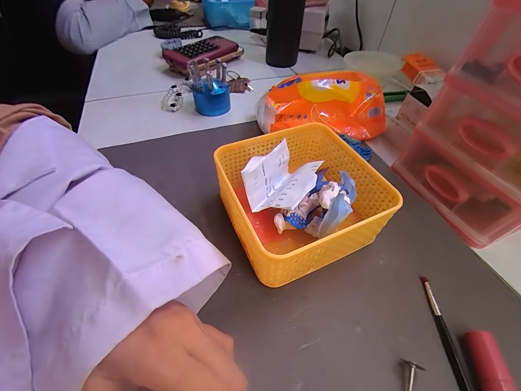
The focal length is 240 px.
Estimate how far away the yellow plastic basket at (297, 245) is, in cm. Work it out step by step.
Endpoints: (248, 260), (398, 190)
True size ~ 16.3 cm
Size in the image = sqrt((398 - 248)**2 + (260 - 190)**2) = 166 px
Depth = focal length * true size / size in the image = 240 * 16.3 / 166 = 23.6 cm
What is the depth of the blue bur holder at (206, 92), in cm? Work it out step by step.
Endpoints: (217, 60), (217, 116)
True size ~ 8.9 cm
Size in the image = 116 - 60 = 56 px
Depth = focal length * true size / size in the image = 240 * 8.9 / 56 = 38.1 cm
